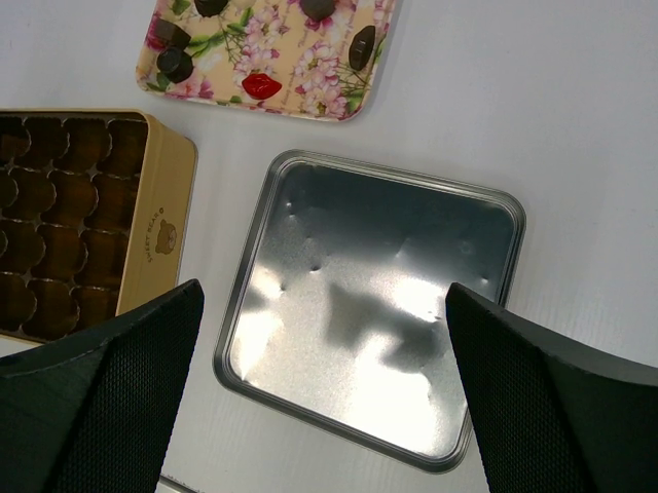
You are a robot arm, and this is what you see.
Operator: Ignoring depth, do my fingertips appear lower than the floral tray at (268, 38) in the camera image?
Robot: Yes.
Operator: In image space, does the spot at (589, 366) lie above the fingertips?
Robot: No.
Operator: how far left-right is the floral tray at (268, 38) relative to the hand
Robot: Left: 4.9 centimetres.
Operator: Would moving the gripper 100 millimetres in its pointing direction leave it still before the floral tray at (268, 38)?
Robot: Yes.
